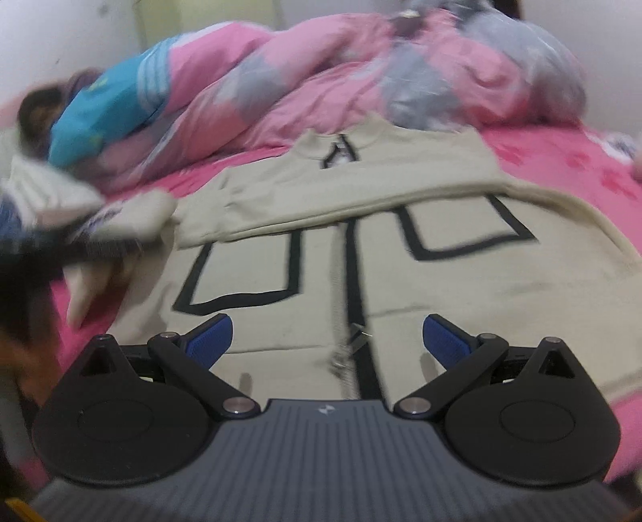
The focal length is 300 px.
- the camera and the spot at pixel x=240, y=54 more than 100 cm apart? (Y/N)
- N.
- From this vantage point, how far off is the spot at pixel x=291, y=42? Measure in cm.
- Approx. 64 cm.
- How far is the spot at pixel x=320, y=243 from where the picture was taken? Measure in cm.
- Approx. 29 cm.
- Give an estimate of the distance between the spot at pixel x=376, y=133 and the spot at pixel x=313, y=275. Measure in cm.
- Approx. 37 cm.
